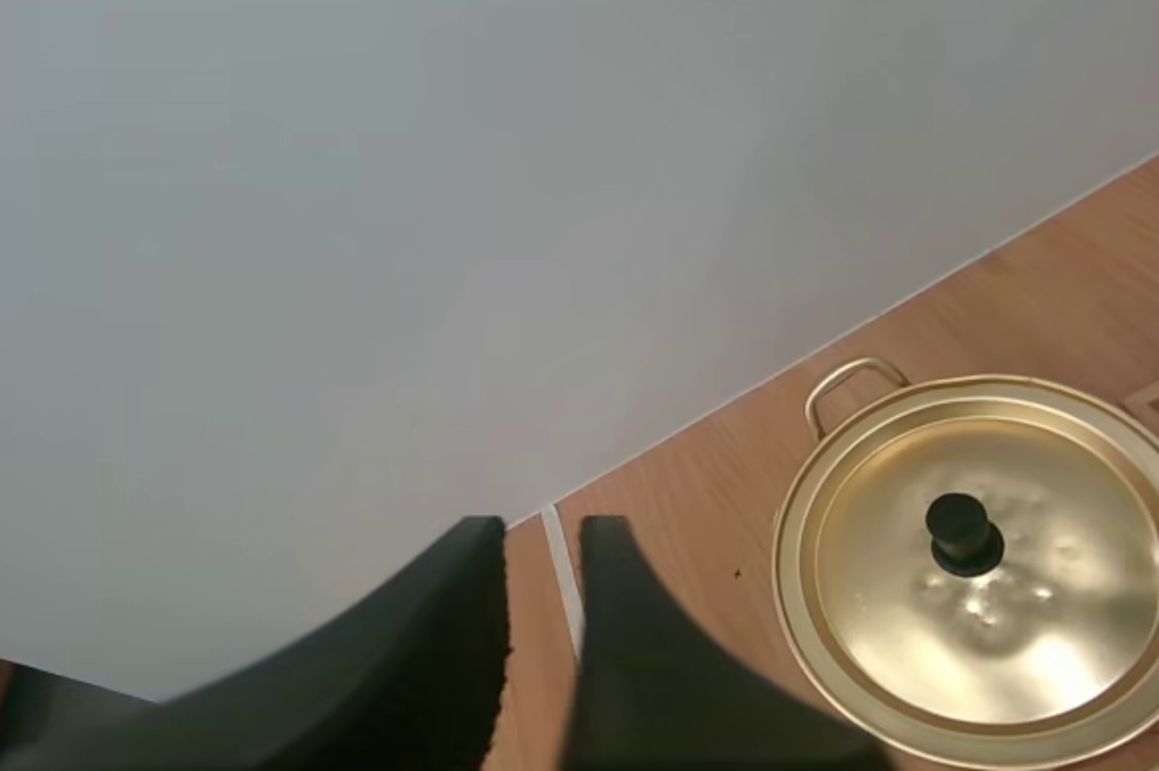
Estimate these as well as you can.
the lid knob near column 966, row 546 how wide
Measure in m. 0.025 m
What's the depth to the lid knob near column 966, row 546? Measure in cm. 29.8 cm
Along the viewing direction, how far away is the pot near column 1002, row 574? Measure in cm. 30.3 cm
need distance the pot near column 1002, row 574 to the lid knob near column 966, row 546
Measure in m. 0.021 m
